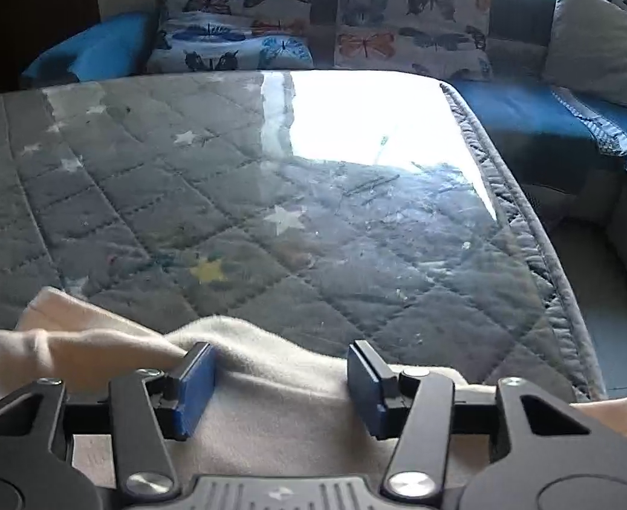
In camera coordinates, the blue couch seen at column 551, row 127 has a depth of 1194 millimetres.
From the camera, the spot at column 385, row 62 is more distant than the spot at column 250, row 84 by 1020 millimetres.
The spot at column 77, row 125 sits 387 millimetres from the camera.
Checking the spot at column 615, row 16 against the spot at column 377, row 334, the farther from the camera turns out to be the spot at column 615, row 16.
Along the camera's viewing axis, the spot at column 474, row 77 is 1495 millimetres out.
